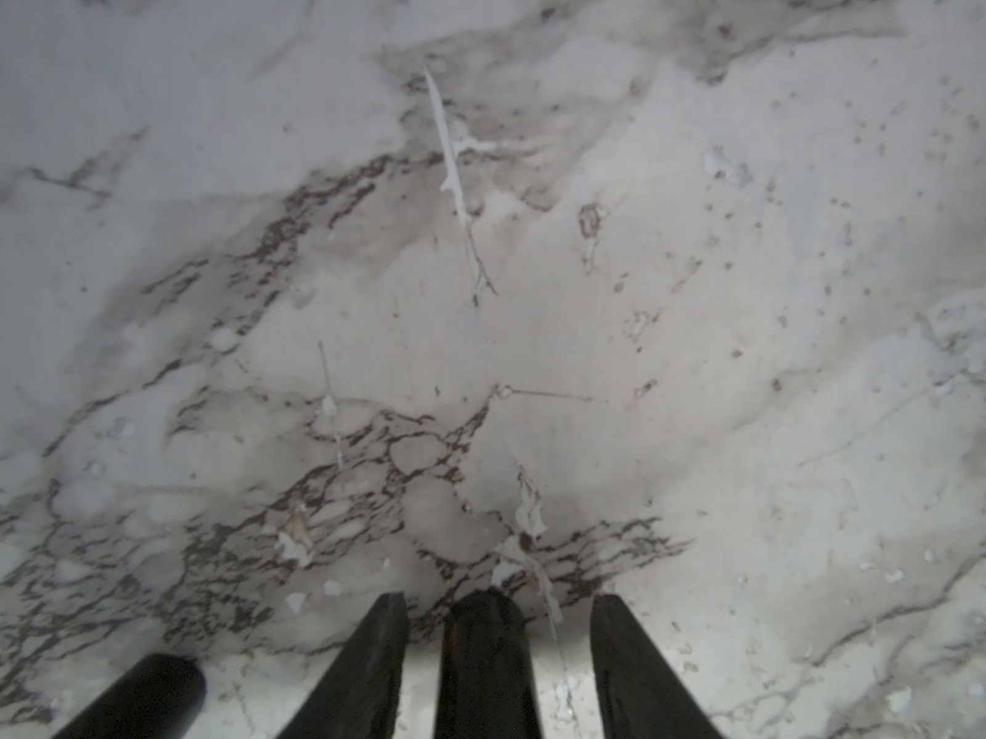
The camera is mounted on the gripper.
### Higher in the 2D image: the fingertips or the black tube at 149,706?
The fingertips

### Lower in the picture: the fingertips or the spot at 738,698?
The spot at 738,698

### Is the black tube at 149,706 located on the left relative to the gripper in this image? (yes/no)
Yes

